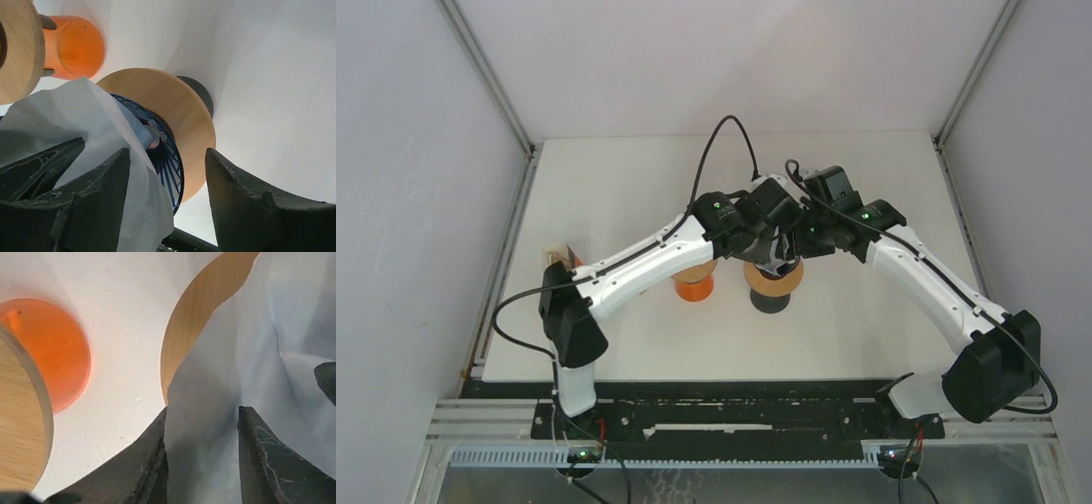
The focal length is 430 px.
**Question:** Distance of the coffee filter at (308, 341) from the lens? Answer in a sentence.
**Answer:** It's about 14.8 centimeters away.

**Question:** Determine whether pixel (57, 281) is positioned farther from the camera than pixel (285, 347). (Y/N)
**Answer:** Y

**Question:** Check whether pixel (245, 252) lies at a greater depth than pixel (123, 435). (Y/N)
**Answer:** N

